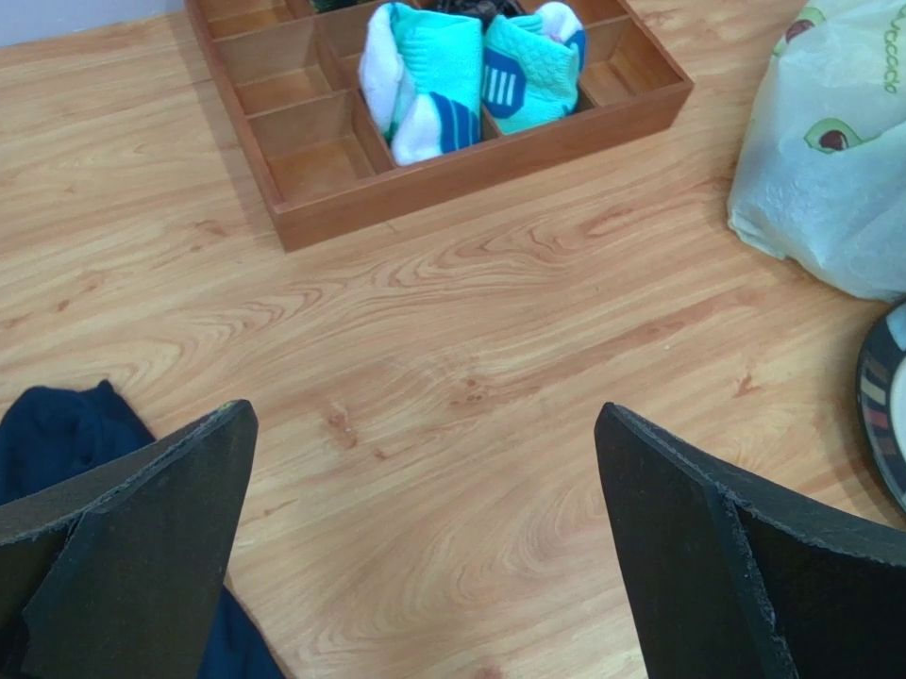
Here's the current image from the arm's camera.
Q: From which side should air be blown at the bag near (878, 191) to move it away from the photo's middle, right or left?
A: Left.
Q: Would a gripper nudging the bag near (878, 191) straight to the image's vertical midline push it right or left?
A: Left.
